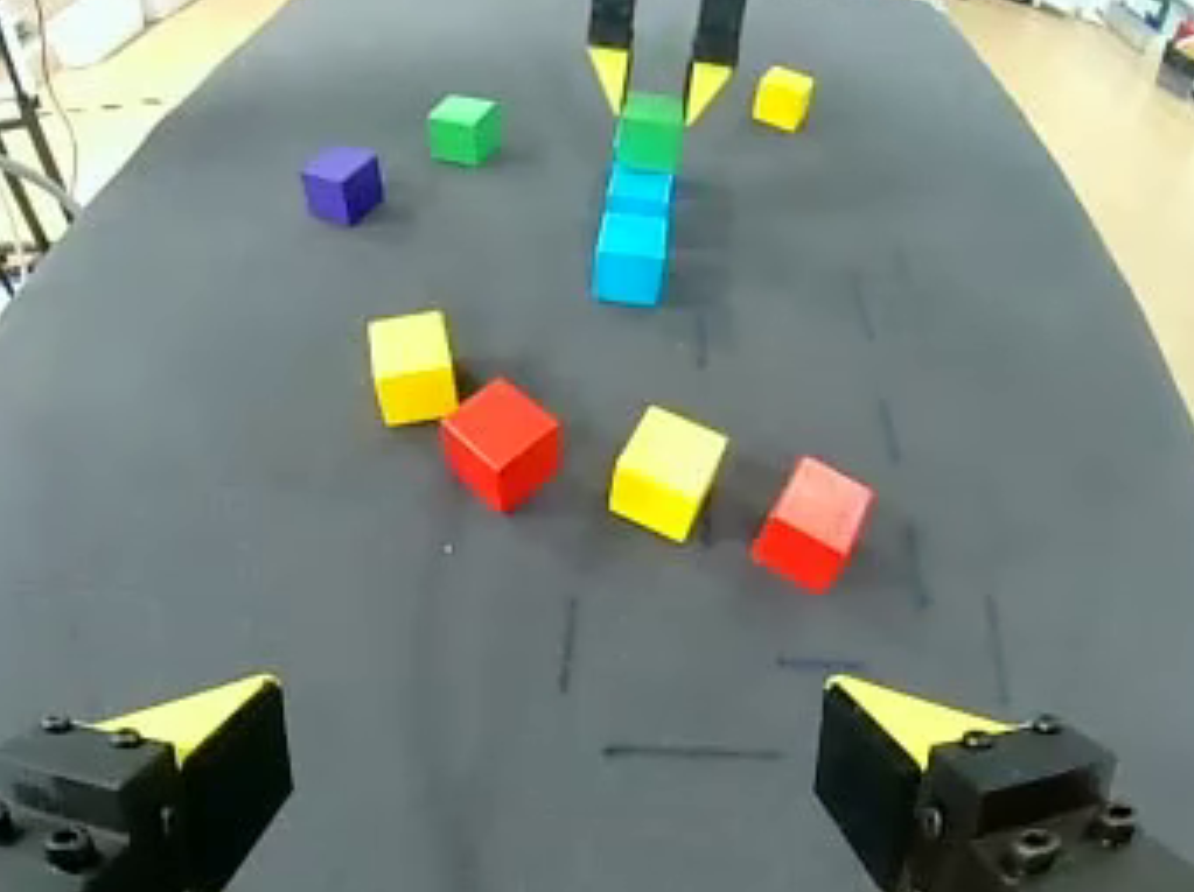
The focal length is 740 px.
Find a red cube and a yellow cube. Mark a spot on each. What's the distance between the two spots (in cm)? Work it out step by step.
Red cube: at (810, 533), depth ≈ 23.3 cm
Yellow cube: at (670, 463), depth ≈ 24.7 cm
Gap across the image ≈ 5.1 cm
Depth gap = 24.7 − 23.3 = 1.4 cm
Total distance = √(gap across the image² + depth gap²) = √(5.1² + 1.4²) = 5.3 cm
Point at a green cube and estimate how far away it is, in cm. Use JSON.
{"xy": [467, 124], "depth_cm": 38.2}
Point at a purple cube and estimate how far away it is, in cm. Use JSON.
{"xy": [341, 183], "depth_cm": 34.4}
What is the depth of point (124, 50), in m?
2.306
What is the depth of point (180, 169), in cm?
40.5
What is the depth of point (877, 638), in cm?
24.2
